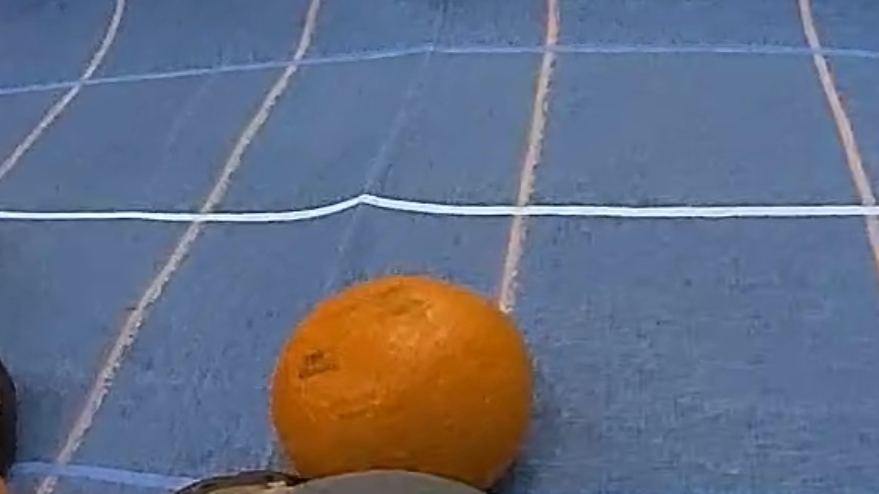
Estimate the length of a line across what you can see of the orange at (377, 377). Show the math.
True span ≈ 4.4 cm
Opposite edges: (275, 371), (531, 388)
Apparent span = √((531 - 275)² + (388 - 371)²) = 257 px
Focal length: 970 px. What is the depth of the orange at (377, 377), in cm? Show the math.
Depth = focal length × true span / apparent span = 970 × 4.4 / 257 = 16.6 cm
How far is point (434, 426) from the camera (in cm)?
15.7
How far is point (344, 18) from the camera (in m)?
0.337
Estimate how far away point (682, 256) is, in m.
0.216
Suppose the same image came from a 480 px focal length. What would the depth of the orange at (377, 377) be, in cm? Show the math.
Depth = focal length × true span / apparent span = 480 × 4.4 / 257 = 8.2 cm
